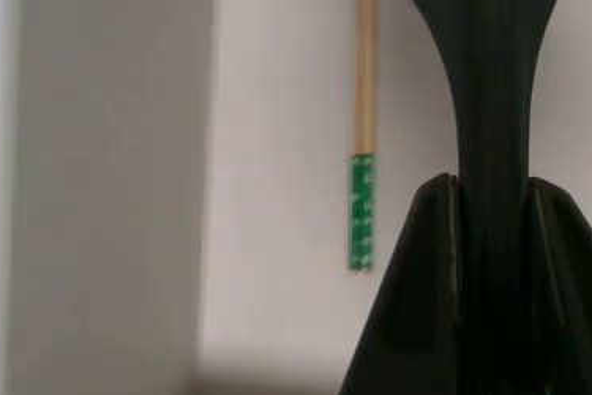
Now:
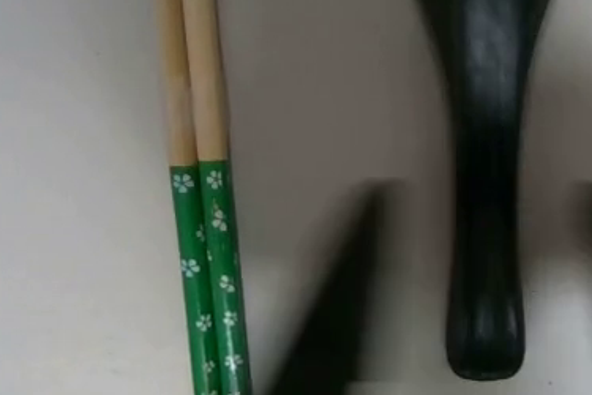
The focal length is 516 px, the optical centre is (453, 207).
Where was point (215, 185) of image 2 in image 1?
[368, 163]
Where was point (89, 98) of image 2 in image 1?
[313, 131]
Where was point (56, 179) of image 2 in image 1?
[295, 166]
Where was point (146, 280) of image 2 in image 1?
[327, 214]
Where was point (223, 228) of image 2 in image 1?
[366, 188]
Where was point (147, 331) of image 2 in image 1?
[324, 239]
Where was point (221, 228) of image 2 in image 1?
[365, 188]
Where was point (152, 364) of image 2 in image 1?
[324, 256]
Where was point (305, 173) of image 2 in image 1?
[403, 166]
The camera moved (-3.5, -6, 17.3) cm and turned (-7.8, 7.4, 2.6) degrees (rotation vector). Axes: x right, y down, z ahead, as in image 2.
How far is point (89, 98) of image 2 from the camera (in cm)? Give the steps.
In image 1: (313, 131)
Lens distortion: small
Corrected for the turn = (313, 131) rotated by (7.8, -7.4, -2.6) degrees = (228, 60)
Parallax in x = 228 - 89 = 139 px
Pixels from centre = 228 - 453 = -225 px
Depth = (focal length * move right - pixels from centre * move ahead) / parallax = (516 * (-3.5) - (-225) * 17.3) / 139 = (-1806 - (-3892.5)) / 139 = 2086.5 / 139 = 15.0 cm
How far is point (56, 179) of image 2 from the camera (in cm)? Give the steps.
In image 1: (295, 166)
Lens distortion: too large to triangulate
Estimated depth: about 15.3 cm
